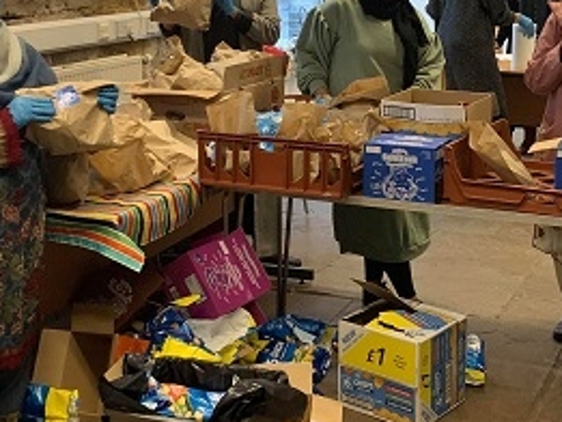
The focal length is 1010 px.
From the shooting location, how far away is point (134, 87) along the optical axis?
3722 millimetres

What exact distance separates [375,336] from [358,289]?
1.21m

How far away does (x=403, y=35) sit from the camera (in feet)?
11.6

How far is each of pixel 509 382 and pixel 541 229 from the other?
521 millimetres

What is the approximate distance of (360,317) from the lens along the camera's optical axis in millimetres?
3207

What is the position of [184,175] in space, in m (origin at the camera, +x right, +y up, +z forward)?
(-0.31, 0.12, 3.33)

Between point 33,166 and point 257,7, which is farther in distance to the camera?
point 257,7

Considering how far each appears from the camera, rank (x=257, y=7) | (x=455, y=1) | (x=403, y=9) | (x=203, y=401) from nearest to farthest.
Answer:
(x=203, y=401) < (x=403, y=9) < (x=257, y=7) < (x=455, y=1)

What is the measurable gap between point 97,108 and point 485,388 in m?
1.52

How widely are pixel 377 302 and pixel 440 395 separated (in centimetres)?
43

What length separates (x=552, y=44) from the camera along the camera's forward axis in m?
3.21

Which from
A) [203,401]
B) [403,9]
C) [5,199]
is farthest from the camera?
[403,9]

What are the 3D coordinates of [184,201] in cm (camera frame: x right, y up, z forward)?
(-30, 3, 320)

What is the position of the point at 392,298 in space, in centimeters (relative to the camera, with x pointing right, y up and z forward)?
(35, -27, 319)

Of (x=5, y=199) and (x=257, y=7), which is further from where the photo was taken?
(x=257, y=7)

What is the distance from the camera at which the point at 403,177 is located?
9.42 ft

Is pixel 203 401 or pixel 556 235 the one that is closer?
pixel 203 401

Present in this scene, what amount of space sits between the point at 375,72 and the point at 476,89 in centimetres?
179

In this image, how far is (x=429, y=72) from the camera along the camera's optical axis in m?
3.55

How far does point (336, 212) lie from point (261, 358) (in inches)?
23.0

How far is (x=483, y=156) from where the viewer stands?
284 cm

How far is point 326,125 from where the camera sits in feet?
10.5

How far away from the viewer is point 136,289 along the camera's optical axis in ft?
10.8
